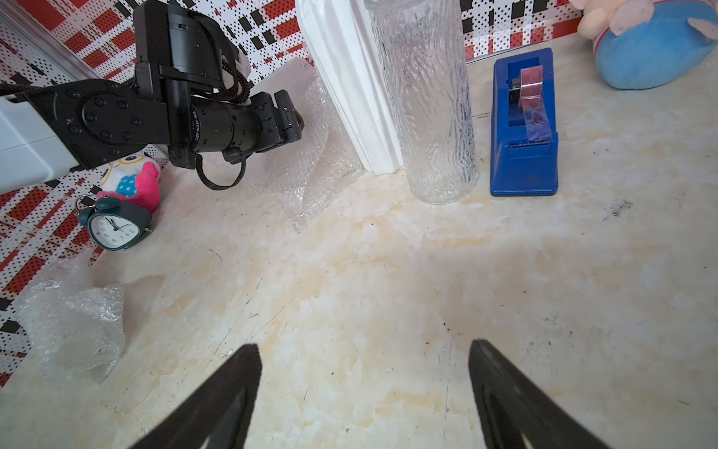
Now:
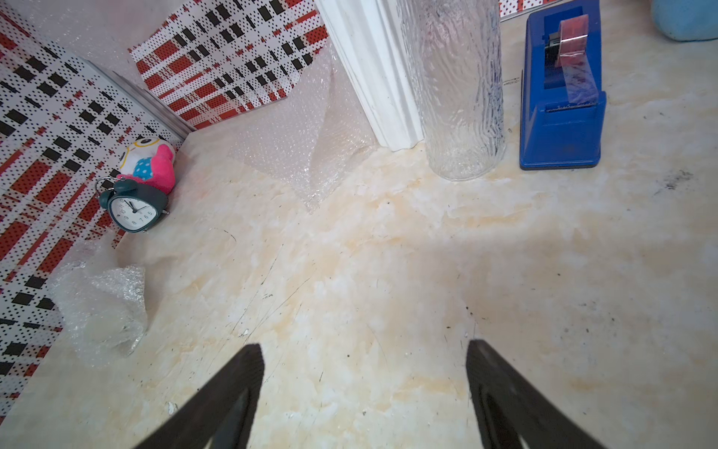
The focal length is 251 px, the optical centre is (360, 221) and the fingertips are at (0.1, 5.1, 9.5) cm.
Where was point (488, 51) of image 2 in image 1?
[457, 95]
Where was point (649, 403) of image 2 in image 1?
[601, 408]
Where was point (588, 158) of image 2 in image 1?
[547, 187]
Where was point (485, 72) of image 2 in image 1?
[455, 112]
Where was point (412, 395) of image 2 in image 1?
[393, 410]
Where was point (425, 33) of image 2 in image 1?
[403, 78]
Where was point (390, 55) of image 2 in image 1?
[374, 92]
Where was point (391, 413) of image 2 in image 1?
[373, 428]
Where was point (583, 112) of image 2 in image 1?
[540, 148]
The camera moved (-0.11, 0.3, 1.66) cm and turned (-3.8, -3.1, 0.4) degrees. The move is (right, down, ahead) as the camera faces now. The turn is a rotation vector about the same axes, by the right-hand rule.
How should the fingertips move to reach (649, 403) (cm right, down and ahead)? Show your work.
Match in image 1: (601, 408)
Lens distortion: small, but non-square pixels can throw off triangulation
Depth by eye ≈ 15.5 cm
Right of the camera ≈ 17.9 cm
Down from the camera ≈ 10.5 cm
Offset = (right, down, depth) − fingertips = (17.9, 10.5, 15.5) − (0.1, 5.1, 9.5) = (17.8, 5.4, 6.0) cm
If I closed now, would that point be between the fingertips? no
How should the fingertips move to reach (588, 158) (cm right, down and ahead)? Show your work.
Match in image 1: (547, 187)
Lens distortion: small
Without the rotation = (547, 187) rotated by (3.8, 3.1, -0.4) degrees = (571, 167)
Shift in x = 571 − 588 = -17 px
Pixels from centre = 571 − 360 = 211 px
Depth = (focal length × move right − pixels from centre × move ahead) ÷ shift = (251 × (-0.11) − 211 × 1.66) ÷ (-17) = (-27.61 − 350.26) ÷ (-17) = -377.87 ÷ (-17) = 22.2 cm
Right of the camera ≈ 20.1 cm
Down from the camera ≈ -5.1 cm
Offset = (right, down, depth) − fingertips = (20.1, -5.1, 22.2) − (0.1, 5.1, 9.5) = (20.0, -10.2, 12.7) cm
If I closed now, would that point be between the fingertips? no
